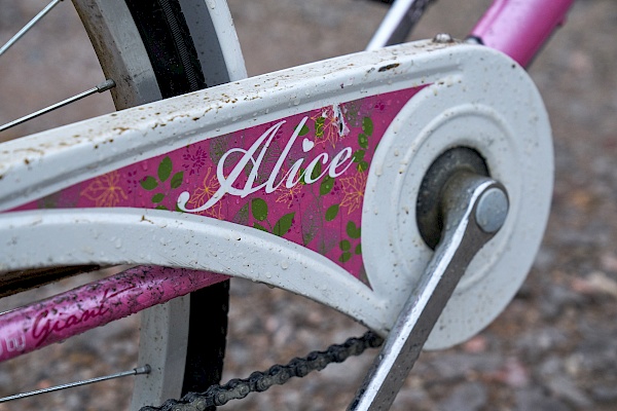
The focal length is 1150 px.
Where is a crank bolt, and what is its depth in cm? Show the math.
Location: (492, 210)
Edge pixels: (486, 232), (497, 188)
Apparent span = sqrt((497 - 486)**2 + (232 - 188)**2) = 45 px
Real span ~ 2.4 cm
Depth = focal length * real span / apparent span = 1150 * 2.4 / 45 = 61.3 cm
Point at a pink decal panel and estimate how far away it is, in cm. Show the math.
Location: (265, 177)
Edge pixels: (19, 208), (367, 167)
Apparent span = sqrt((367 - 19)**2 + (208 - 167)**2) = 350 px
Real span ~ 16.5 cm
Depth = focal length * real span / apparent span = 1150 * 16.5 / 350 = 54.2 cm
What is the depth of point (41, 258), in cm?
47.0
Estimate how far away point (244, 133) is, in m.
0.522
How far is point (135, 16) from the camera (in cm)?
54.4
